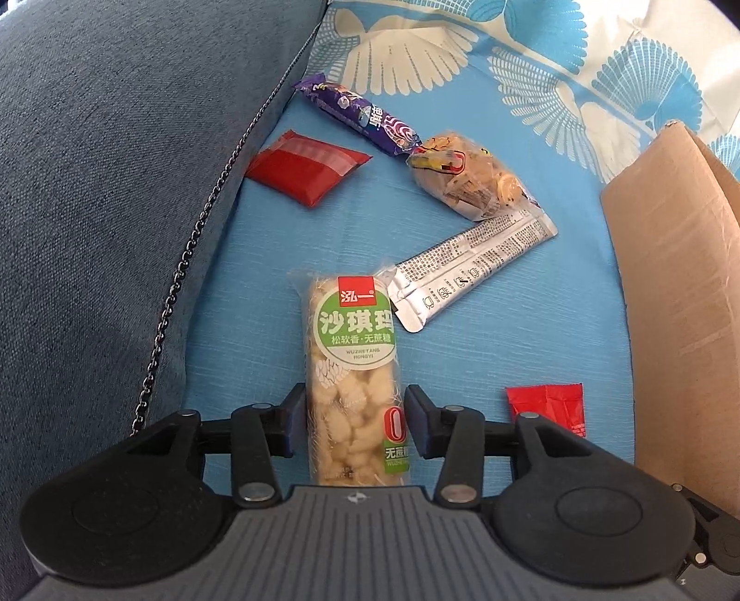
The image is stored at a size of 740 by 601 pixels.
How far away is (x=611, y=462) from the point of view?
0.200ft

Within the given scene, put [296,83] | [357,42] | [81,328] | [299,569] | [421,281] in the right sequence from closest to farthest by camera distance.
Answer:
[299,569] → [81,328] → [421,281] → [296,83] → [357,42]

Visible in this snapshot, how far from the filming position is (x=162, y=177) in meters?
0.112

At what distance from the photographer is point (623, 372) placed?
0.681 feet

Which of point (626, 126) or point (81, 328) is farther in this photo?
point (626, 126)

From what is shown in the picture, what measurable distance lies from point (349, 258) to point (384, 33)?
10.07 inches

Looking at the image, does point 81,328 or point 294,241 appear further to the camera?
point 294,241

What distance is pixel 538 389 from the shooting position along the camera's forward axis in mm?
188

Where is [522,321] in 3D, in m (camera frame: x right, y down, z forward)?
(0.107, 0.008, 0.210)

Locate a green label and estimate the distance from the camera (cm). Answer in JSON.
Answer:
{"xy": [356, 327], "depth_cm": 14.6}

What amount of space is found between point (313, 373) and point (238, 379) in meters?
0.056

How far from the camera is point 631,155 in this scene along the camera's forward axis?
334 mm

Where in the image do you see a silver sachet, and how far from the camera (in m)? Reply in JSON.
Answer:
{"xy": [472, 272], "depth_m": 0.208}

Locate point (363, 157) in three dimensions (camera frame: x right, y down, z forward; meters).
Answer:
(0.002, -0.104, 0.220)

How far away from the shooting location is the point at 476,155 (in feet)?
0.629

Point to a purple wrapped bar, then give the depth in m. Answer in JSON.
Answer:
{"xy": [356, 115], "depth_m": 0.230}

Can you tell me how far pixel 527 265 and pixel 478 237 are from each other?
4.6 centimetres

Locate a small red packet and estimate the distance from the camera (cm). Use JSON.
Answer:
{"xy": [305, 168], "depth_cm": 21.9}

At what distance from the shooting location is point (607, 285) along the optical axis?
0.781ft

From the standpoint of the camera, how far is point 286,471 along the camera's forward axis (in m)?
0.156

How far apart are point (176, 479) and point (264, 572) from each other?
0.031m
